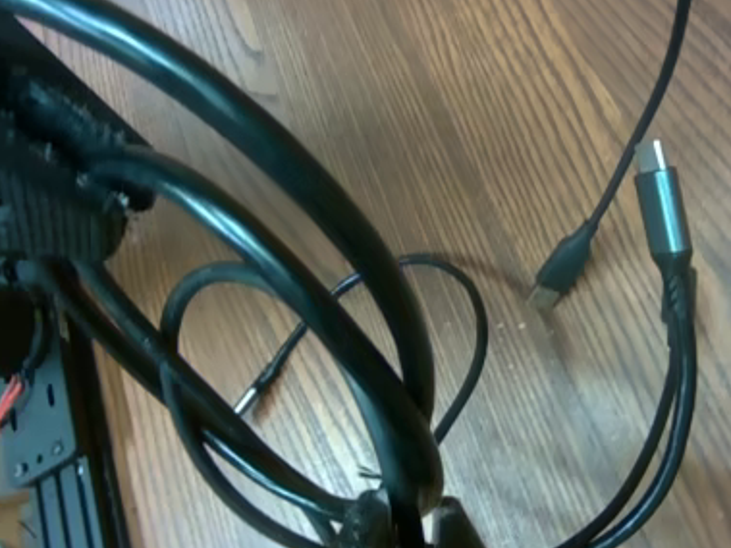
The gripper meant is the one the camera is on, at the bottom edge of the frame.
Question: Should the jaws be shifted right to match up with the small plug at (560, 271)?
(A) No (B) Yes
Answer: (B)

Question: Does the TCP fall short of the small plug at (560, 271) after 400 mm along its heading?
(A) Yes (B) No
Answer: (B)

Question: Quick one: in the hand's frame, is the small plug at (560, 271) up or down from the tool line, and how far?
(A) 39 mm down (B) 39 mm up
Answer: (A)

